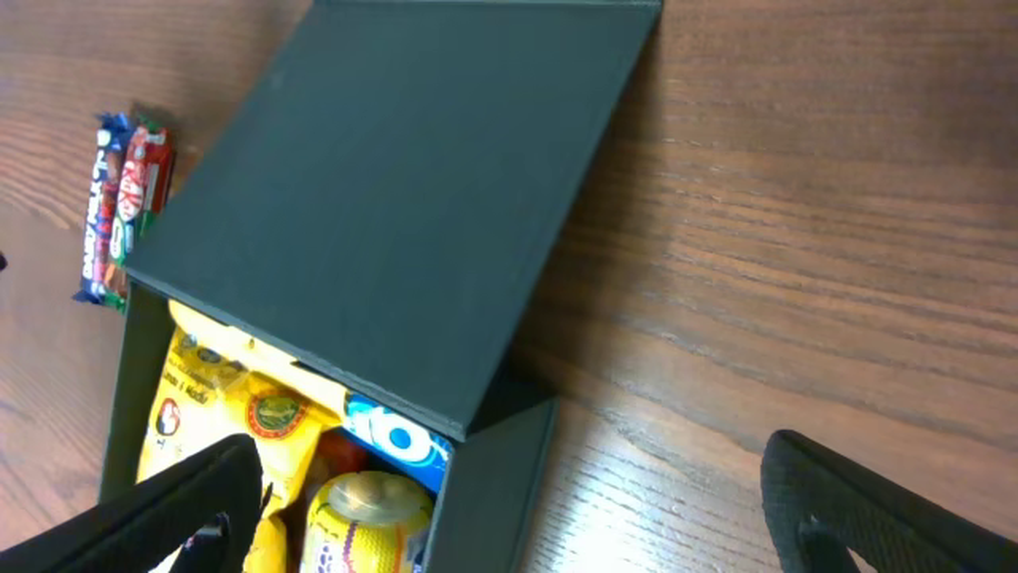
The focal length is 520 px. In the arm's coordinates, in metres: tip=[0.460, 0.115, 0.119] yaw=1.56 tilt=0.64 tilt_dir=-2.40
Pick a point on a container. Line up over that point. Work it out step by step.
Container: pixel (501, 476)
Spot straight below the gripper: (650, 378)
Offset right in the image ≈ -0.047 m
Offset up in the image ≈ -0.035 m
Image right, in the arm's axes = (cos(yaw), sin(yaw)) = (cos(1.56), sin(1.56)) = (0.011, 1.000)
Image up, in the arm's axes = (-sin(yaw), cos(yaw)) = (-1.000, 0.011)
Move = offset right × image right + offset up × image up = -0.047 × (0.011, 1.000) + (-0.035) × (-1.000, 0.011) = (0.034, -0.047) m
Target = tip + move = (0.460, 0.115) + (0.034, -0.047) = (0.494, 0.068) m
Distance to move = √(0.034² + (-0.047)²) = 0.058 m
Lined up before moving (within 0.02 m)? 0.058 ≥ 0.02, so no
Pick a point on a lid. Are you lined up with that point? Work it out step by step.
Lid: pixel (430, 190)
Spot straight below the gripper: (650, 378)
Offset right in the image ≈ -0.074 m
Offset up in the image ≈ 0.074 m
Image right, in the arm's axes = (cos(yaw), sin(yaw)) = (cos(1.56), sin(1.56)) = (0.011, 1.000)
Image up, in the arm's axes = (-sin(yaw), cos(yaw)) = (-1.000, 0.011)
Move = offset right × image right + offset up × image up = -0.074 × (0.011, 1.000) + 0.074 × (-1.000, 0.011) = (-0.075, -0.073) m
Target = tip + move = (0.460, 0.115) + (-0.075, -0.073) = (0.385, 0.042) m
Distance to move = √((-0.075)² + (-0.073)²) = 0.105 m
Lined up (within 0.02 m)? 0.105 ≥ 0.02, so no
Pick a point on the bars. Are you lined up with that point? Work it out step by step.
Bars: pixel (118, 207)
Spot straight below the gripper: (650, 378)
Offset right in the image ≈ -0.360 m
Offset up in the image ≈ 0.093 m
Image right, in the arm's axes = (cos(yaw), sin(yaw)) = (cos(1.56), sin(1.56)) = (0.011, 1.000)
Image up, in the arm's axes = (-sin(yaw), cos(yaw)) = (-1.000, 0.011)
Move = offset right × image right + offset up × image up = -0.360 × (0.011, 1.000) + 0.093 × (-1.000, 0.011) = (-0.097, -0.359) m
Target = tip + move = (0.460, 0.115) + (-0.097, -0.359) = (0.363, -0.244) m
Distance to move = √((-0.097)² + (-0.359)²) = 0.372 m
Lined up (within 0.02 m)? 0.372 ≥ 0.02, so no
